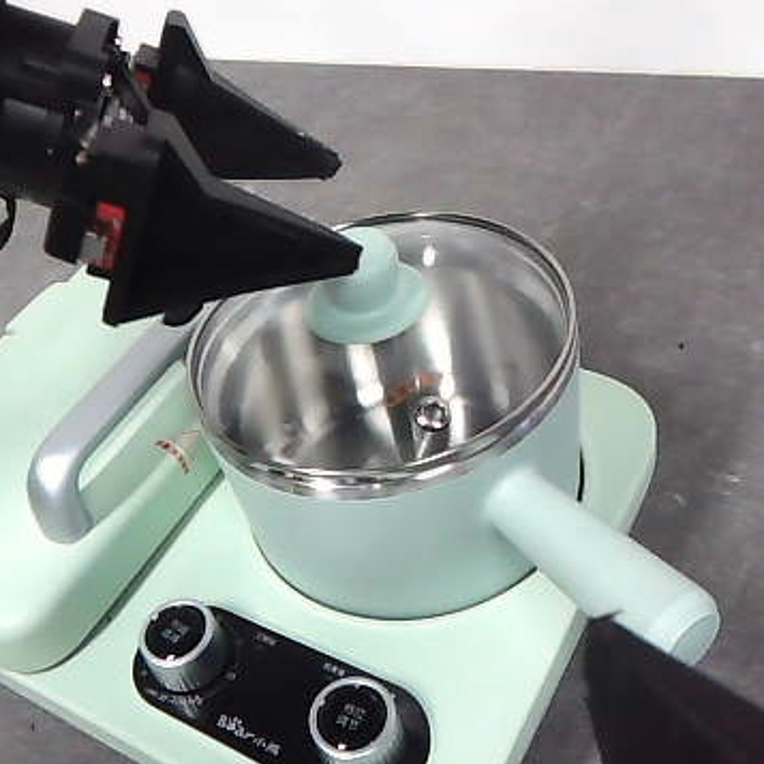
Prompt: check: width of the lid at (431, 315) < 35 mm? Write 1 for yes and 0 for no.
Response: 0

